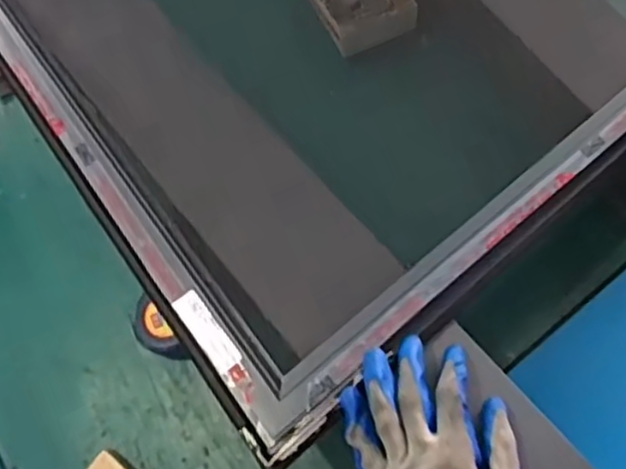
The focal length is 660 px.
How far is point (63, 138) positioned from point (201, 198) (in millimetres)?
132

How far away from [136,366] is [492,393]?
1.169ft

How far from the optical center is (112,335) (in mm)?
736

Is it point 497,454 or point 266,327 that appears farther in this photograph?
point 266,327

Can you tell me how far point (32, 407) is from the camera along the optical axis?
2.340 feet

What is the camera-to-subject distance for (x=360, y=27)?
78.3 centimetres

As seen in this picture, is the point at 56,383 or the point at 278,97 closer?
the point at 56,383

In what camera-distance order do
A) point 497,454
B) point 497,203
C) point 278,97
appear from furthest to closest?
point 278,97 → point 497,203 → point 497,454

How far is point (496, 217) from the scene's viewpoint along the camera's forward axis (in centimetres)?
54.8

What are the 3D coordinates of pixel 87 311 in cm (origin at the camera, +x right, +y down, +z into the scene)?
(-21.9, 7.1, 75.3)

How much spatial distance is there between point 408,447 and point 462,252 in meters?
0.15

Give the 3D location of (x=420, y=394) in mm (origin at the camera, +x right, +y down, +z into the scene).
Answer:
(84, 114, 504)

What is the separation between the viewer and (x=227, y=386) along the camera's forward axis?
551 mm

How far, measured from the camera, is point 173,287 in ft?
1.88

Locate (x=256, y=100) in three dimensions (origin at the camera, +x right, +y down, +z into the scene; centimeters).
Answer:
(-6.2, -16.2, 80.0)

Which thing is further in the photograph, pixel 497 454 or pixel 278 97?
pixel 278 97

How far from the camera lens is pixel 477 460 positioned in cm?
48.8

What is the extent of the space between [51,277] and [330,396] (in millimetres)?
382

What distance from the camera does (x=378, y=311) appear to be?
541 millimetres

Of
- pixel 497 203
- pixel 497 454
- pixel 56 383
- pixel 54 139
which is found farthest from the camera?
pixel 56 383

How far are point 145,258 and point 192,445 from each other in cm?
19.5

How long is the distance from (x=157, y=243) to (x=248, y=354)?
127 mm

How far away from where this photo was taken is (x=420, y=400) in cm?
50.3
